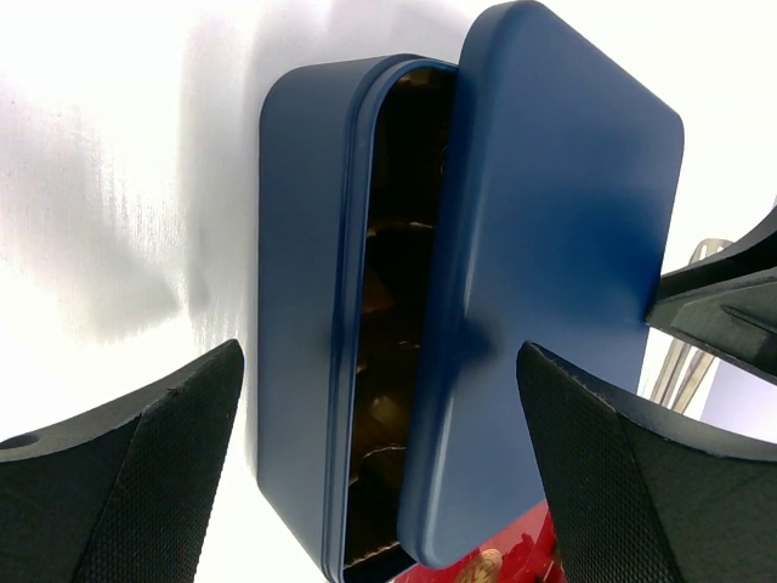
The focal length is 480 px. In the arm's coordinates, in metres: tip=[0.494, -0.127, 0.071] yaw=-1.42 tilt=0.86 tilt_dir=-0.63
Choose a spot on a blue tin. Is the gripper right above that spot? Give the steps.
Blue tin: at (298, 305)
Spot straight below the gripper: (296, 310)
Error right in the picture ≈ -0.017 m
Error up in the picture ≈ 0.015 m
Picture right, in the arm's axes = (cos(yaw), sin(yaw)) = (cos(-1.42), sin(-1.42)) = (0.150, -0.989)
Picture up, in the arm's axes = (-sin(yaw), cos(yaw)) = (0.989, 0.150)
Move = error right × picture right + error up × picture up = -0.017 × (0.150, -0.989) + 0.015 × (0.989, 0.150) = (0.012, 0.019) m
New position = tip + move = (0.494, -0.127) + (0.012, 0.019) = (0.506, -0.108) m
Length of the move = √(0.012² + 0.019²) = 0.022 m
Lined up (within 0.02 m)? 0.022 ≥ 0.02, so no
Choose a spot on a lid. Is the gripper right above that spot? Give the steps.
Lid: at (546, 279)
Spot straight below the gripper: (296, 310)
Error right in the picture ≈ 0.058 m
Error up in the picture ≈ 0.017 m
Picture right, in the arm's axes = (cos(yaw), sin(yaw)) = (cos(-1.42), sin(-1.42)) = (0.150, -0.989)
Picture up, in the arm's axes = (-sin(yaw), cos(yaw)) = (0.989, 0.150)
Move = error right × picture right + error up × picture up = 0.058 × (0.150, -0.989) + 0.017 × (0.989, 0.150) = (0.026, -0.055) m
New position = tip + move = (0.494, -0.127) + (0.026, -0.055) = (0.520, -0.182) m
Length of the move = √(0.026² + (-0.055)²) = 0.061 m
Lined up (within 0.02 m)? 0.061 ≥ 0.02, so no
